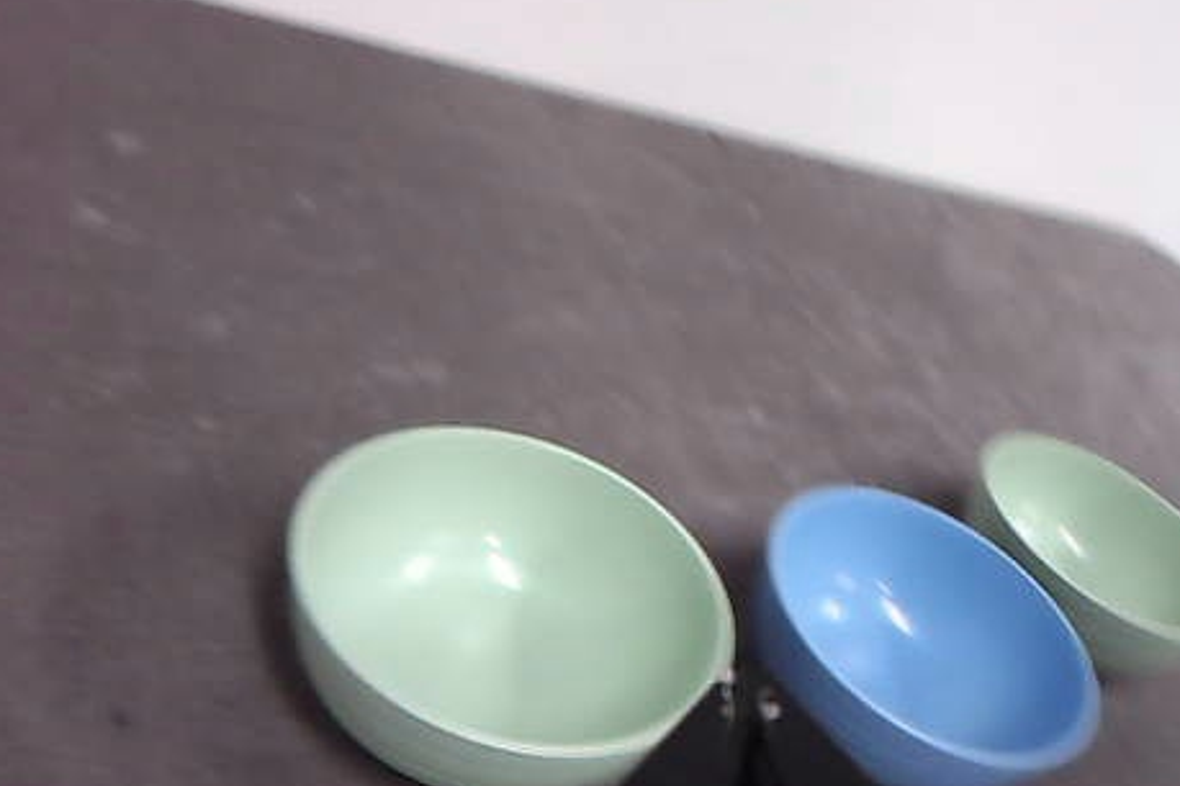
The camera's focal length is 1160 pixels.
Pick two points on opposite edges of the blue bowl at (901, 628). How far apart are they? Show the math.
Actual span ≈ 13.2 cm
Edges: (783, 509), (1043, 768)
Span in pixels = √((1043 - 783)² + (768 - 509)²) = 367 px
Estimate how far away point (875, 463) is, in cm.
62.0
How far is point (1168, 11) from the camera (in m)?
0.986
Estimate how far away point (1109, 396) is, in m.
0.838
